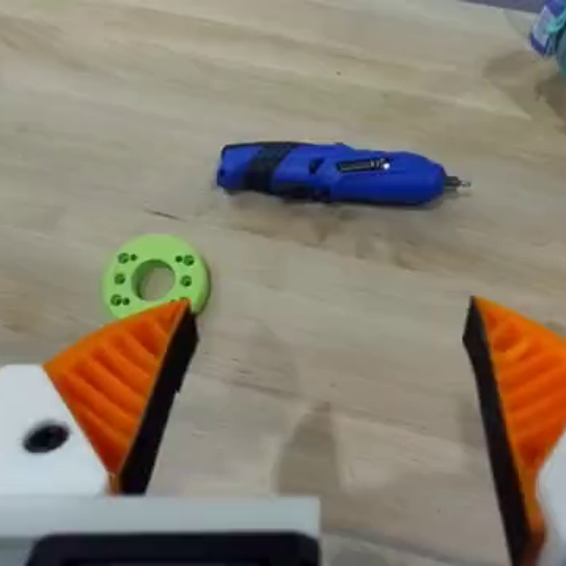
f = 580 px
real length of the screwdriver @ <290, 170>: 22.1 centimeters
object width the screwdriver @ <290, 170>: 4.8 centimeters
